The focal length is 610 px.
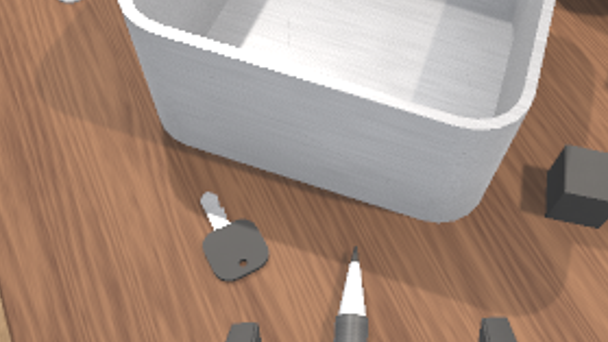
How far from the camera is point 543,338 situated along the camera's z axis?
10.69 inches

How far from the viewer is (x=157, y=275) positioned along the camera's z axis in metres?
0.290

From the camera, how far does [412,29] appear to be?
1.193 feet

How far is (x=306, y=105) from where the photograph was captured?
0.257 meters

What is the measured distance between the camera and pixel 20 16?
370 millimetres

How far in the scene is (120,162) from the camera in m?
0.321

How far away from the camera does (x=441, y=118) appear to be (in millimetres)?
233

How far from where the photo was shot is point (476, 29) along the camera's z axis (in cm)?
36.4
